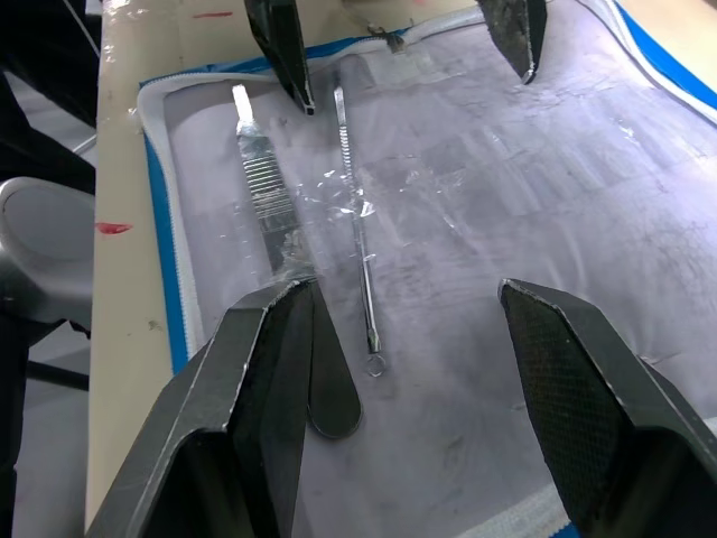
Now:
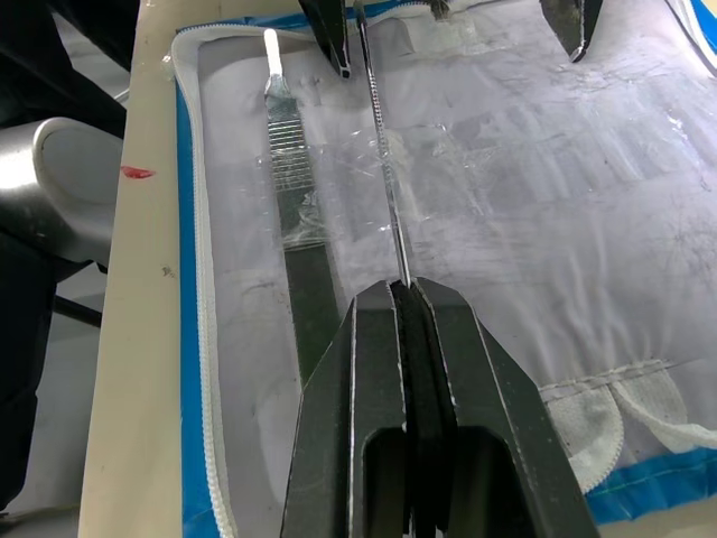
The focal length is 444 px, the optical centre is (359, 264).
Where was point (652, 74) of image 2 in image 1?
[599, 88]
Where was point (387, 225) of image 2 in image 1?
[369, 255]
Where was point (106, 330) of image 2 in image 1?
[96, 393]
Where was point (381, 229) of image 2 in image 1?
[364, 259]
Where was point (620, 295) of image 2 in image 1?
[600, 299]
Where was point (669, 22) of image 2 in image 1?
[607, 40]
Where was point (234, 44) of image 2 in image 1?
[199, 92]
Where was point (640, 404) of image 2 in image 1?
hidden
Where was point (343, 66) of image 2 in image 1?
[307, 104]
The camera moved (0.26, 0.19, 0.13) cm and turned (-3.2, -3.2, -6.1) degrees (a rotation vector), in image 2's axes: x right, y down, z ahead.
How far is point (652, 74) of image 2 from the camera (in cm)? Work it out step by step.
Same point in image 1: (599, 88)
Lens distortion: small
Corrected for the turn = (599, 88) rotated by (3.2, 3.2, 6.1) degrees = (658, 82)
Disparity in y = 82 - 74 = 8 px, too small to triangulate
Depth by eye ~ 14.0 cm
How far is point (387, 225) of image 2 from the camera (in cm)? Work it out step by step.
Same point in image 1: (369, 255)
Lens distortion: small
Corrected for the turn = (369, 255) rotated by (3.2, 3.2, 6.1) degrees = (396, 233)
Disparity in x = 396 - 387 = 9 px, too small to triangulate
Depth by eye ~ 11.4 cm
